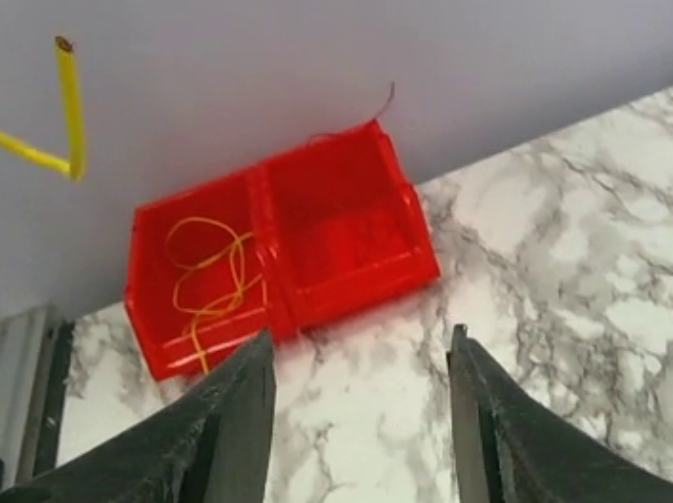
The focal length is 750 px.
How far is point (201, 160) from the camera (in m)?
0.701
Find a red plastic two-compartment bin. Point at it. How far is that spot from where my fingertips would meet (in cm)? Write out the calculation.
Where the fingertips would meet: pixel (361, 358), depth ≈ 14.9 cm
Red plastic two-compartment bin: pixel (325, 218), depth ≈ 72.6 cm
Forward = object depth − fingertip depth = 72.6 − 14.9 = 57.7 cm
Right of the fingertips ≈ -5.9 cm
Down from the fingertips ≈ -5.9 cm
Distance = √(forward² + right² + down²) = √(57.7² + (-5.9)² + (-5.9)²) = 58.3 cm
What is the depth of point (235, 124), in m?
0.688
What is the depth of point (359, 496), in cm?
48.7
